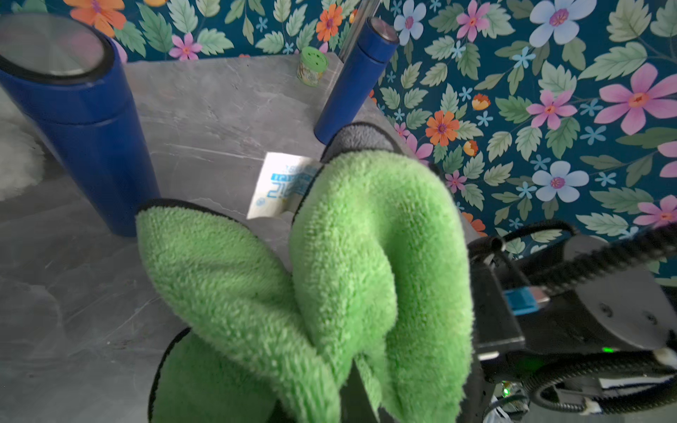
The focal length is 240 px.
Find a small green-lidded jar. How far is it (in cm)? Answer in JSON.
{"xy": [313, 63], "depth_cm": 56.9}
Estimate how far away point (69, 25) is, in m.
0.156
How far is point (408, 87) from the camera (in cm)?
65.4
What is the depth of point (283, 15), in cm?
55.3
